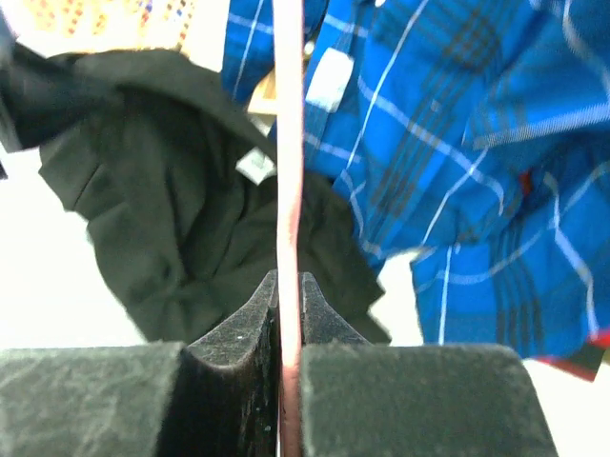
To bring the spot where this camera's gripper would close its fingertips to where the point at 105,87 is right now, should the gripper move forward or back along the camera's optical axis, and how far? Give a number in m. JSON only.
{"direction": "forward", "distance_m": 0.111}

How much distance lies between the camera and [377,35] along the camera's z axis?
0.329 metres

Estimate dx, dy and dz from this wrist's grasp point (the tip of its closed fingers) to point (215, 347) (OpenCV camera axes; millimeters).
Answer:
(-11, 5, -75)

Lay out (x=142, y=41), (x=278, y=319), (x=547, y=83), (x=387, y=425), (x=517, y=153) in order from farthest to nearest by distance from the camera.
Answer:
1. (x=142, y=41)
2. (x=517, y=153)
3. (x=547, y=83)
4. (x=278, y=319)
5. (x=387, y=425)

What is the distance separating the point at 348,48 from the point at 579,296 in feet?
1.041

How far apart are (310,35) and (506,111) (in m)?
0.346

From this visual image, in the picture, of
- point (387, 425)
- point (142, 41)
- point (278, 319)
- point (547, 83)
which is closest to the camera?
point (387, 425)

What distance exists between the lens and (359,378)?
3.3 cm

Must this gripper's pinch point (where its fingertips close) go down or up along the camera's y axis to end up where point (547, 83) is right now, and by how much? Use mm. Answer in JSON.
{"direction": "up", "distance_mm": 101}

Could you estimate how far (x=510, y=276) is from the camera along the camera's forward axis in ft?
1.071

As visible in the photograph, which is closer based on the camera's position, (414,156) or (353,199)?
(414,156)

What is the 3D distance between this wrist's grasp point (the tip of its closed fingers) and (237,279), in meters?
0.289

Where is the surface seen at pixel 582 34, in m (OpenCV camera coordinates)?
(0.149, -0.106, 0.200)

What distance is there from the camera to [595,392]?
0.343 metres

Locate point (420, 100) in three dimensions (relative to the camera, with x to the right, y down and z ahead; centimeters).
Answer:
(10.5, -12.0, 34.4)

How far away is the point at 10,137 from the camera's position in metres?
0.212

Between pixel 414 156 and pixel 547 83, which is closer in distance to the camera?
pixel 547 83

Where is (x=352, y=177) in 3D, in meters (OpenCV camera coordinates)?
(0.051, -0.059, 0.420)

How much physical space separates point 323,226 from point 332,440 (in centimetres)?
37.0

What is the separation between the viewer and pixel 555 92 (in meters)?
0.211

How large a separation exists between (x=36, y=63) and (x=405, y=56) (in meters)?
0.276

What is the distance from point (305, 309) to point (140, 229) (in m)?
0.355

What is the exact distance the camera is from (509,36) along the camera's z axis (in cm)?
25.9

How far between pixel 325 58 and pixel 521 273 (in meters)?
0.298

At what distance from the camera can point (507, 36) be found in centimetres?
26.1

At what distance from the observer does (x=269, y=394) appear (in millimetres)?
71

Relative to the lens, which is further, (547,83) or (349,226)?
(349,226)
